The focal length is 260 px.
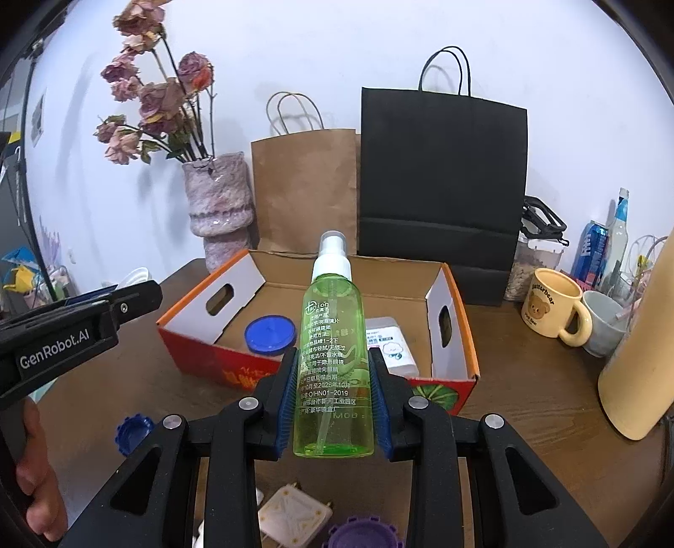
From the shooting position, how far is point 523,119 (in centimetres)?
23.1

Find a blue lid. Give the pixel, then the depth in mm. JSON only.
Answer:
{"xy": [270, 333], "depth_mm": 313}

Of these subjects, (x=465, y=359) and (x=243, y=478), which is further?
(x=465, y=359)

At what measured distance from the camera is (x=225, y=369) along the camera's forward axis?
235 mm

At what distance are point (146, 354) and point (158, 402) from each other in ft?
0.328

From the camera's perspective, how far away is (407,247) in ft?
1.222

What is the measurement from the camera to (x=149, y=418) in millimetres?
186

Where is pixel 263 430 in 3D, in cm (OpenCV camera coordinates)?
(-2.1, 4.3, 6.6)

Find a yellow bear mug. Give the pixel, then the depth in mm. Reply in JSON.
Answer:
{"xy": [552, 304], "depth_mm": 272}

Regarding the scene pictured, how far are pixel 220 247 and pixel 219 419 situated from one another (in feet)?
1.468

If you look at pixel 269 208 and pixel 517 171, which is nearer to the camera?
pixel 517 171

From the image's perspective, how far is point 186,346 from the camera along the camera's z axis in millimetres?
234

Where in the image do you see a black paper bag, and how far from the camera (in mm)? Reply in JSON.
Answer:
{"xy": [442, 169], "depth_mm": 309}

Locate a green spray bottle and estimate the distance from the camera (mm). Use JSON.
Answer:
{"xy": [333, 346], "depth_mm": 102}

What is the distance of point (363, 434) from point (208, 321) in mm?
291

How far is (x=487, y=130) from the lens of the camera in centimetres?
26.2

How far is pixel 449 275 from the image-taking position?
31.6 cm

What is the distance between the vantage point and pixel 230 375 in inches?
9.41

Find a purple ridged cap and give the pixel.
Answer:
[362,535]

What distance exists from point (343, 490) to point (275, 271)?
348 millimetres

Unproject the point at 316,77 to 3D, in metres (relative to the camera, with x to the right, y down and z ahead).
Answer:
(-0.030, -0.379, 0.358)

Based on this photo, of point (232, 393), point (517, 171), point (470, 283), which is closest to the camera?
point (232, 393)
